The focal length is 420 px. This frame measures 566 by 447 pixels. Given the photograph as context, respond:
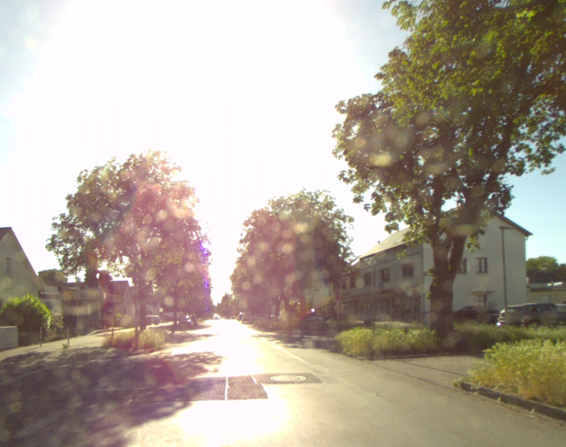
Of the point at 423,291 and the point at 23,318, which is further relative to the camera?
the point at 423,291

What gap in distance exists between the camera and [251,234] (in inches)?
1410

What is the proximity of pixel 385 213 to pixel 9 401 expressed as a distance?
15.8 meters

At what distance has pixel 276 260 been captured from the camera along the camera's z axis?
40347 millimetres

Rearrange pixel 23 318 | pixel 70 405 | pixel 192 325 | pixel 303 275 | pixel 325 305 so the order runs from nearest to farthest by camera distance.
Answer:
pixel 70 405 < pixel 23 318 < pixel 303 275 < pixel 192 325 < pixel 325 305

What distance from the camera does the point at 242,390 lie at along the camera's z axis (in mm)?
8311

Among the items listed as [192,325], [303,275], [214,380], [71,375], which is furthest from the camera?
[192,325]

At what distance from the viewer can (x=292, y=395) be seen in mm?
7979

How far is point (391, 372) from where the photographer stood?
11111mm

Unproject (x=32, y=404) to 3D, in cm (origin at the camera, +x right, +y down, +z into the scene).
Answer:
(-490, 344, 712)

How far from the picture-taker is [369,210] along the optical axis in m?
16.4

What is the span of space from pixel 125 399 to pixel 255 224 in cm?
2849

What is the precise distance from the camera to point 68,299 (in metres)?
31.3

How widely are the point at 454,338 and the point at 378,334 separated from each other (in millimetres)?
2315

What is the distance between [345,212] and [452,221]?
18.4 m

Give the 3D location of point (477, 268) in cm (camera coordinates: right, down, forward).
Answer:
(1640, 416, 3992)

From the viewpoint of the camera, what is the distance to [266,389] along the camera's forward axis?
8.41 metres

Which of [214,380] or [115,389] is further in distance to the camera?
[214,380]

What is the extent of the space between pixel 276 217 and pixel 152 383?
87.2 ft

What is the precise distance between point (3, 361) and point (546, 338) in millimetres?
18811

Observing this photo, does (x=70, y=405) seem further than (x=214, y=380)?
No

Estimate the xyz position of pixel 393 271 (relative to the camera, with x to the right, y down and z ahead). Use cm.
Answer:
(1071, 494, 4464)

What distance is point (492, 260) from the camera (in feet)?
132
